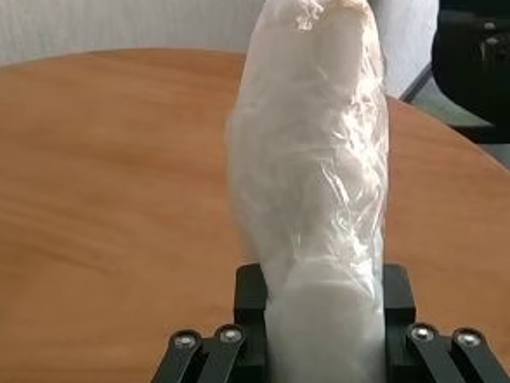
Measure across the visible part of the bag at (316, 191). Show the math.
True span: about 3.9 cm
Endpoints: (231, 191), (385, 191)
Span in the image = 385 - 231 = 154 px
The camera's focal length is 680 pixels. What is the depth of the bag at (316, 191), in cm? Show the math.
Distance = focal length * true span / span in the image = 680 * 3.9 / 154 = 17.2 cm
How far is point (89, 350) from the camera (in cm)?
35.0
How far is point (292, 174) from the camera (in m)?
0.165
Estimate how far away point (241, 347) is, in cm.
14.3
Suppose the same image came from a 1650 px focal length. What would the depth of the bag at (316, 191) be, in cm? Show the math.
Distance = focal length * true span / span in the image = 1650 * 3.9 / 154 = 41.8 cm
